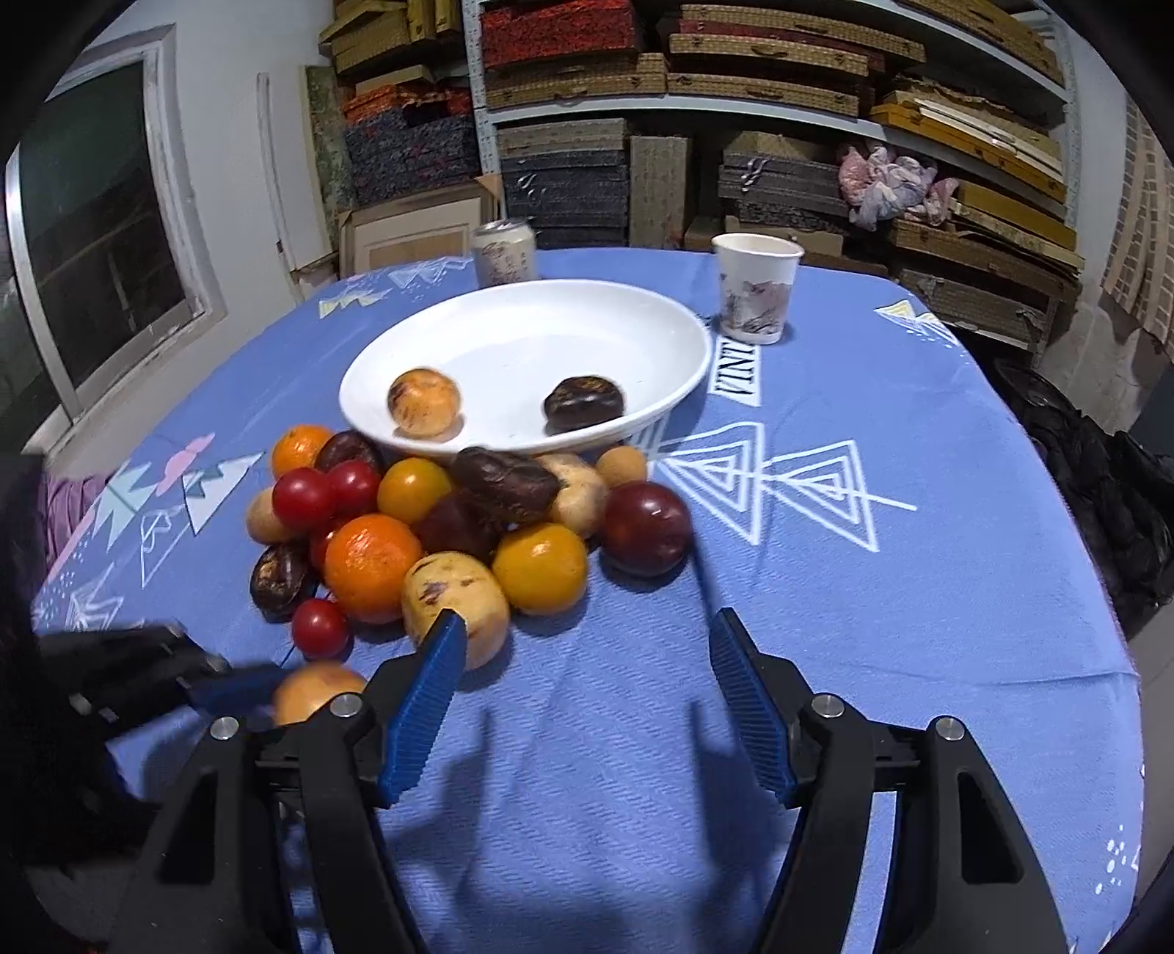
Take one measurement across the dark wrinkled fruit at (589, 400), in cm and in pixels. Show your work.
True size ≈ 4.4 cm
Opposite edges: (543, 409), (623, 394)
Apparent size = √((623 − 543)² + (409 − 394)²) = 81 px
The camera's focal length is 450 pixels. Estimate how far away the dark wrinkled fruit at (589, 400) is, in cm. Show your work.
Depth = focal length × true size ÷ apparent size = 450 × 4.4 ÷ 81 = 24.4 cm
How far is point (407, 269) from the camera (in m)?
0.591
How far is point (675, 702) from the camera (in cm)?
15.2
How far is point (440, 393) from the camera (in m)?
0.243
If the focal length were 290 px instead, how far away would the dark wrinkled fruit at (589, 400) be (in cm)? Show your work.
Depth = focal length × true size ÷ apparent size = 290 × 4.4 ÷ 81 = 15.8 cm
